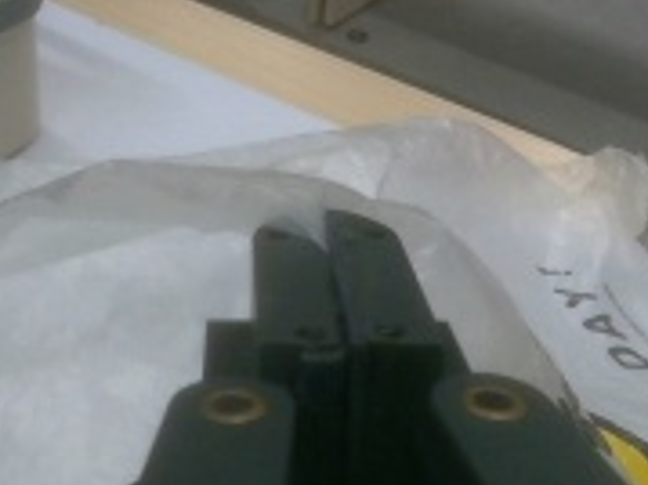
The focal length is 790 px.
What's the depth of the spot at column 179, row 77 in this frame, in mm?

Approx. 457 mm

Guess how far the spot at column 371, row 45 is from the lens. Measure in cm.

Approx. 188.2 cm

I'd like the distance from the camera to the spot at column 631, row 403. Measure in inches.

Approx. 11.3 in

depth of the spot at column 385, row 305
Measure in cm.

Approx. 9.0 cm

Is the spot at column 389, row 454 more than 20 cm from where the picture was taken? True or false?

False

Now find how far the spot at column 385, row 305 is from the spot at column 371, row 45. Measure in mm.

Approx. 1857 mm

